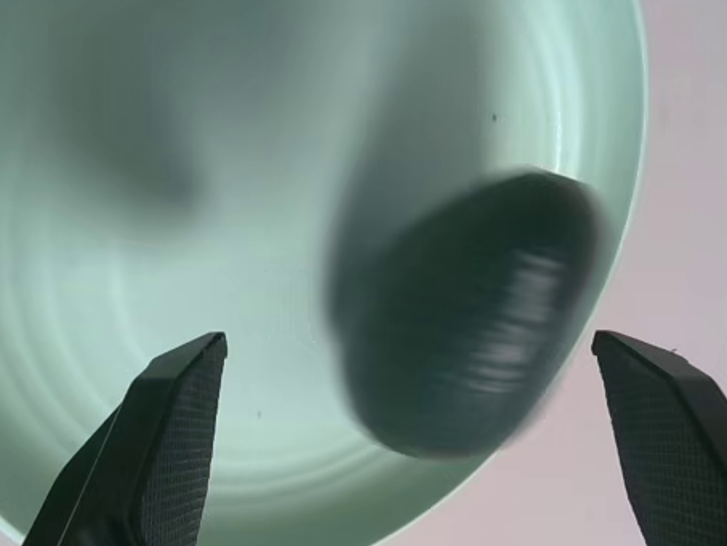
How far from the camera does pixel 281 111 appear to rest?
0.15 meters

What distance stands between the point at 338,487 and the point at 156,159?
128mm

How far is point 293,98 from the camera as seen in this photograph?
0.15m

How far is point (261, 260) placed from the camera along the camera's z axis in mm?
166

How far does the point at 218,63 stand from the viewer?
143 mm

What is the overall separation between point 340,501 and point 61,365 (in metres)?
0.11

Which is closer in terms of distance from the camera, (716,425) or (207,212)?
(716,425)

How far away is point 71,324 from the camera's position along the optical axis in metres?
0.15

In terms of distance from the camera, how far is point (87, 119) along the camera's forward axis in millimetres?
136

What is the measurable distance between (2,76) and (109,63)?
0.068ft

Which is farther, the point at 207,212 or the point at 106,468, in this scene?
the point at 207,212

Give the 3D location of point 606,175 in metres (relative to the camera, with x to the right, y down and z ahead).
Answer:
(0.081, -0.032, 0.213)

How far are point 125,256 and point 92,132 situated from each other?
1.15 inches

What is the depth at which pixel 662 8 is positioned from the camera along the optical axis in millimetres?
204

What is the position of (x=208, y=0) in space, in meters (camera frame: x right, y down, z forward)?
(-0.033, -0.058, 0.138)

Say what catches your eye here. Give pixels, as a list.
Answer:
- dark green avocado (473,309)

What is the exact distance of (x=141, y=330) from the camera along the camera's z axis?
0.517ft
